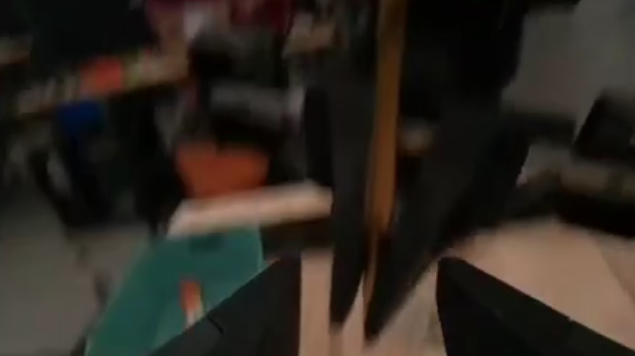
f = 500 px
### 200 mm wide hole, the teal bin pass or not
yes

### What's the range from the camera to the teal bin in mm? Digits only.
585

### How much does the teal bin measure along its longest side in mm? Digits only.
200

